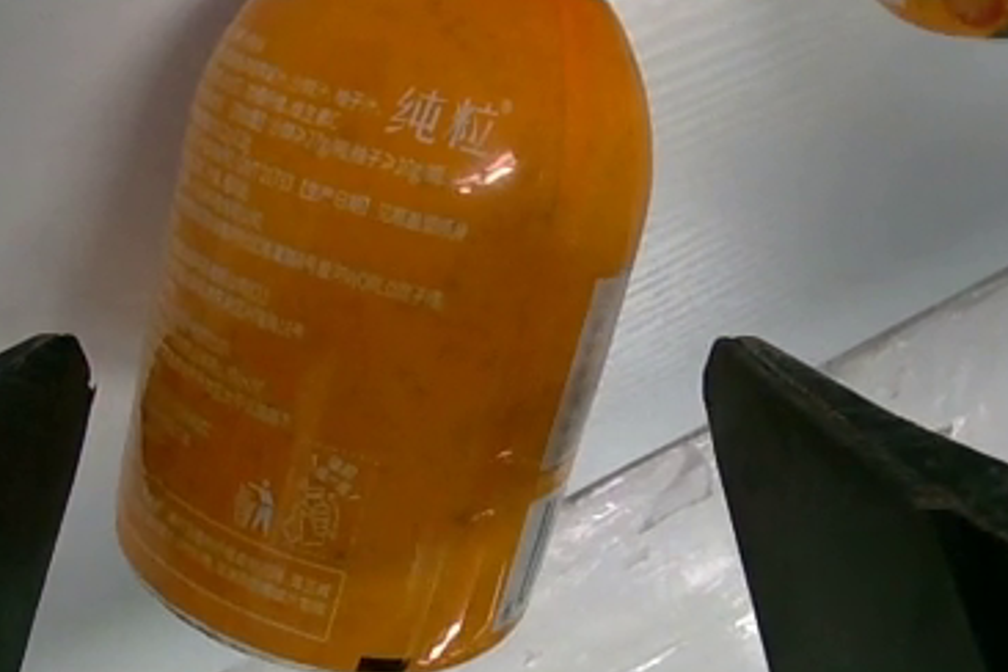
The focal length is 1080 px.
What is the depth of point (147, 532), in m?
0.13
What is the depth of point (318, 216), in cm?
12.5
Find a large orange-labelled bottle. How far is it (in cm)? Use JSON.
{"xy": [411, 194], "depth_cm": 12.4}
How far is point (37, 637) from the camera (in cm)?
21.6
